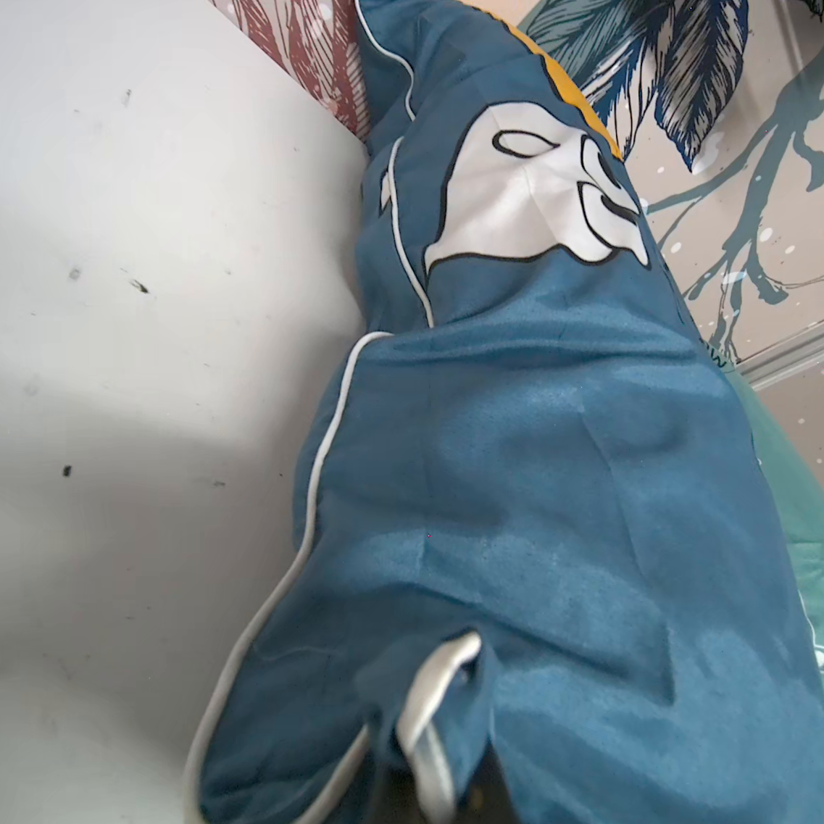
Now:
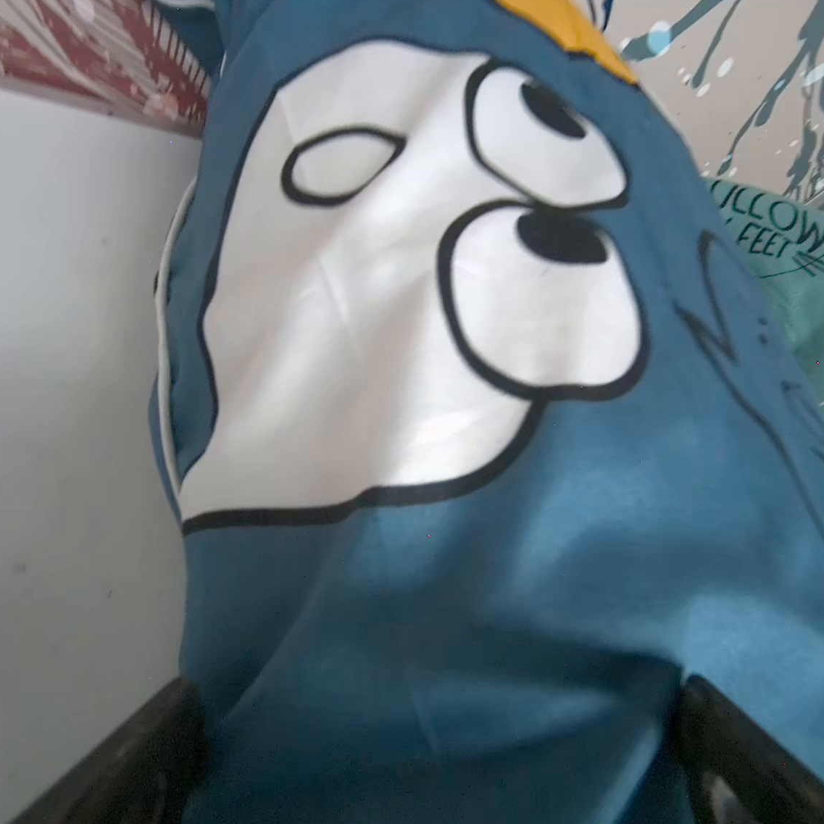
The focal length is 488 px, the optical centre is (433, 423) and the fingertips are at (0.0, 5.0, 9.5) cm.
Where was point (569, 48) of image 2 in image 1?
[613, 153]
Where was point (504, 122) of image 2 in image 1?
[592, 162]
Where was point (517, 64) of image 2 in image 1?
[596, 142]
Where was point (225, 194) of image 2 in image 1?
[457, 139]
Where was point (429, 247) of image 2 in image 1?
[572, 182]
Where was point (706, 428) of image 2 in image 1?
[668, 299]
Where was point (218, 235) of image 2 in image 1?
[453, 154]
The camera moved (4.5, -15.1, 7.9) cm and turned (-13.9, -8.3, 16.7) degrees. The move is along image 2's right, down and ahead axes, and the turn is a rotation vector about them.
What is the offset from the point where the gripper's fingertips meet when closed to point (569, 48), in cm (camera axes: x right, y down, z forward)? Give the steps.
Same point in image 1: (613, 153)
Lens distortion: small
Corrected for the turn = (613, 153) rotated by (13.9, 8.3, -16.7) degrees = (615, -123)
Parallax in y = -123 − 48 = -171 px
Pixels from centre = -123 − 423 = -546 px
Depth = (focal length × move down − pixels from centre × move ahead) / parallax = (488 × (-15.1) − (-546) × 7.9) / (-171) = (-7368.8 − (-4313.4)) / (-171) = -3055.4 / (-171) = 17.9 cm
Right of the camera ≈ 5.0 cm
Down from the camera ≈ -12.9 cm
From the fingertips = (right, down, depth) − fingertips = (5.0, -12.9, 17.9) − (0.0, 5.0, 9.5) = (5.0, -17.9, 8.4) cm
Between the fingers? no
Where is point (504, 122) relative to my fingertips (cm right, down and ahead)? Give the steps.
Same point in image 1: (592, 162)
Lens distortion: small, but non-square pixels can throw off triangulation
Depth by eye ≈ 14.1 cm
Right of the camera ≈ 2.0 cm
Down from the camera ≈ -8.2 cm
From the fingertips = (right, down, depth) − fingertips = (2.0, -8.2, 14.1) − (0.0, 5.0, 9.5) = (2.0, -13.2, 4.6) cm
Between the fingers? no
